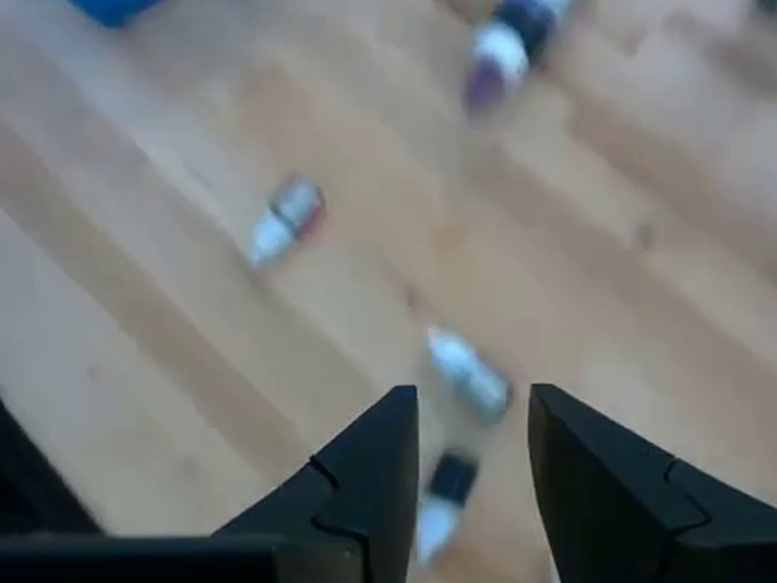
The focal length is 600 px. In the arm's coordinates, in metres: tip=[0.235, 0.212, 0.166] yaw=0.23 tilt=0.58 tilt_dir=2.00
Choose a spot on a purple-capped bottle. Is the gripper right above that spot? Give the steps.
Purple-capped bottle: pixel (512, 39)
Spot straight below the gripper: (499, 434)
Offset right in the picture ≈ 0.010 m
Offset up in the picture ≈ 0.191 m
Picture right, in the arm's axes = (cos(yaw), sin(yaw)) = (cos(0.23), sin(0.23)) = (0.974, 0.228)
Picture up, in the arm's axes = (-sin(yaw), cos(yaw)) = (-0.228, 0.974)
Move = offset right × picture right + offset up × picture up = 0.010 × (0.974, 0.228) + 0.191 × (-0.228, 0.974) = (-0.034, 0.188) m
Goal = tip + move = (0.235, 0.212) + (-0.034, 0.188) = (0.201, 0.400) m
Length of the move = √((-0.034)² + 0.188²) = 0.191 m
Lined up (within 0.02 m)? 0.191 ≥ 0.02, so no
